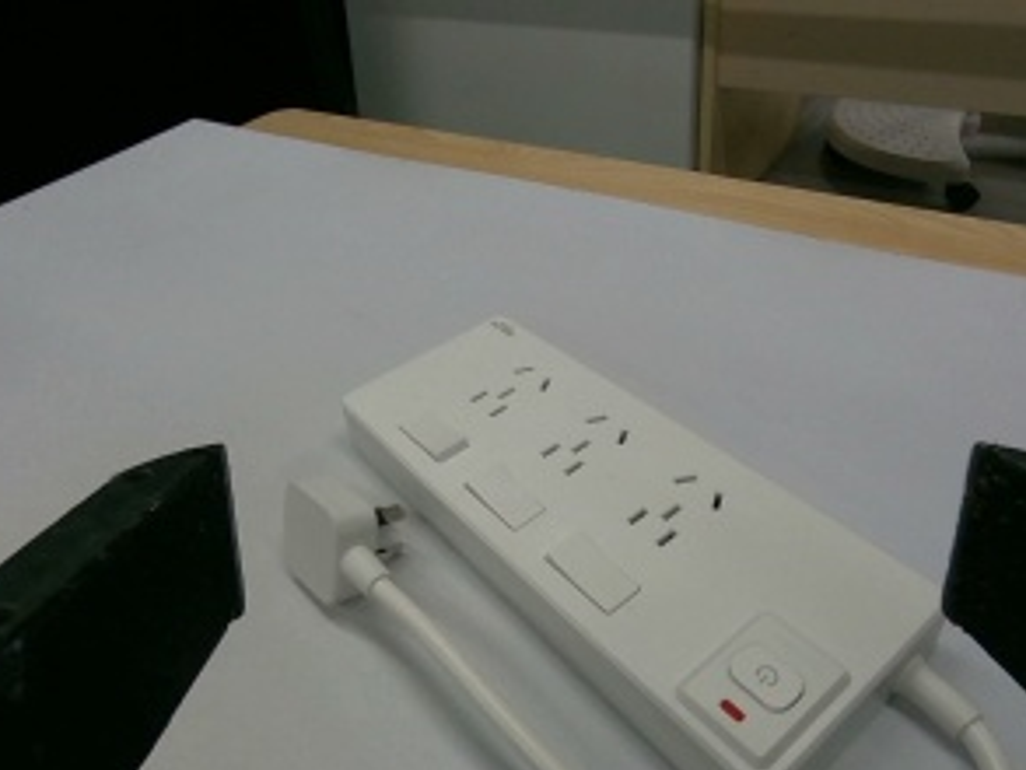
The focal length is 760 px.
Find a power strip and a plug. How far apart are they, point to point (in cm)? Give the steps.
Power strip: pixel (730, 614), depth ≈ 21.7 cm
Plug: pixel (334, 519), depth ≈ 24.1 cm
Offset across the image ≈ 12.1 cm
Depth offset = 24.1 - 21.7 = 2.4 cm
Total distance = sqrt(offset across the image^2 + depth offset^2) = sqrt(12.1^2 + 2.4^2) = 12.3 cm
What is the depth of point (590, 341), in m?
0.366
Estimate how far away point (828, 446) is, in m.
0.296
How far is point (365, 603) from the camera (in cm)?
26.2
